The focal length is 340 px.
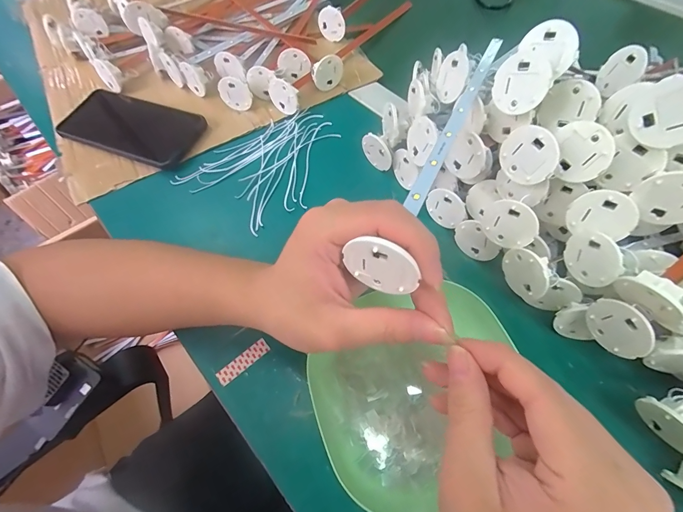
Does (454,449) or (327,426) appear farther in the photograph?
(327,426)

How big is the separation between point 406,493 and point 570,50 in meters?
0.310

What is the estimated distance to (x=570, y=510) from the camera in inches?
4.58

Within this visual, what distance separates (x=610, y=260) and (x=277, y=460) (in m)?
0.263

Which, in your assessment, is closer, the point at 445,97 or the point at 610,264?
the point at 610,264

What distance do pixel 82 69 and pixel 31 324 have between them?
0.413 meters

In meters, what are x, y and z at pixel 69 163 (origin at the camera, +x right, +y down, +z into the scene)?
(-0.308, -0.105, 0.389)

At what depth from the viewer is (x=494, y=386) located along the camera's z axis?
6.36 inches

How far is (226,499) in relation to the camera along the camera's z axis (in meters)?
0.384

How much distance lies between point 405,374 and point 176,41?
18.90 inches

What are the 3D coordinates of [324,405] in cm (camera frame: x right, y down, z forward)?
(-1.2, 10.7, 24.6)

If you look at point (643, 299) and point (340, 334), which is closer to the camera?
point (340, 334)

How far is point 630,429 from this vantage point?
237 mm

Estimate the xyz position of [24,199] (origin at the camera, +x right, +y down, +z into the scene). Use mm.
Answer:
(-847, -151, 919)

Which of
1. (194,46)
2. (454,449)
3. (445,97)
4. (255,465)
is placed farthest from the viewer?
(194,46)

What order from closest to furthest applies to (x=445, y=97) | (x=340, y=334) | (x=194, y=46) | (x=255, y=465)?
1. (x=340, y=334)
2. (x=445, y=97)
3. (x=255, y=465)
4. (x=194, y=46)

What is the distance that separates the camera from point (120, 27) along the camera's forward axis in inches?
19.74

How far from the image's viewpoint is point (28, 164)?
105.2cm

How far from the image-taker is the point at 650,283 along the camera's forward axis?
20.4cm

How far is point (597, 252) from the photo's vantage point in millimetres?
231

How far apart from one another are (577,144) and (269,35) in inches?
15.49

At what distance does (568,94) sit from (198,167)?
338 millimetres

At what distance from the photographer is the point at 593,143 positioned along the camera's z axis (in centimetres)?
21.9
